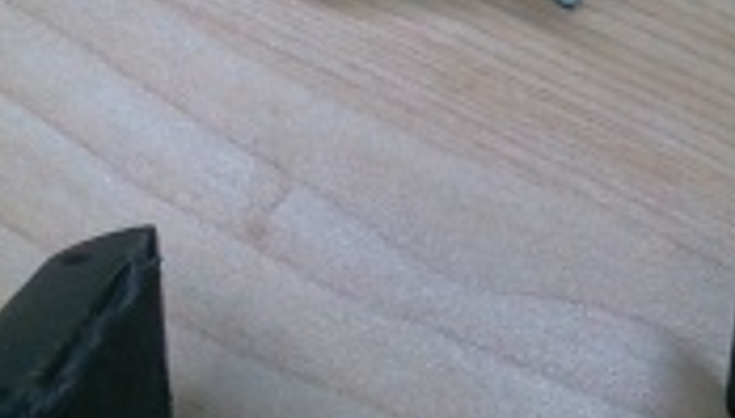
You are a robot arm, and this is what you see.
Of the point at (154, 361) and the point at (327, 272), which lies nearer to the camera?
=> point at (154, 361)
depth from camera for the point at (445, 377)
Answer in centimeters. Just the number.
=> 10.8
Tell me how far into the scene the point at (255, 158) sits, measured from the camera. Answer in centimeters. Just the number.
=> 12.4
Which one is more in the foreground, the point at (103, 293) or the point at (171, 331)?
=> point at (103, 293)
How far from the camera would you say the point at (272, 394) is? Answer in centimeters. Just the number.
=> 10.7
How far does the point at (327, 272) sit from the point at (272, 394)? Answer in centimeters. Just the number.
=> 1.7
